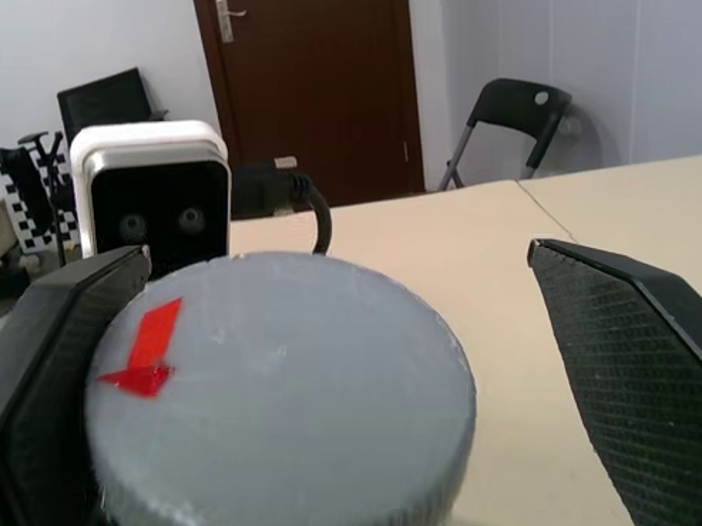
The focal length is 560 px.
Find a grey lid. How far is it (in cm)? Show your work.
Position in the image: (306, 426)
Edge pixels: (86, 403), (474, 403)
Span in the image = 474 − 86 = 388 px
True span ≈ 4.6 cm
Depth = focal length × true span ÷ span in the image = 560 × 4.6 ÷ 388 = 6.6 cm
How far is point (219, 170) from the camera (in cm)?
16.9
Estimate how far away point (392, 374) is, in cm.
6.8
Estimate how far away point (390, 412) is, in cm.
6.4
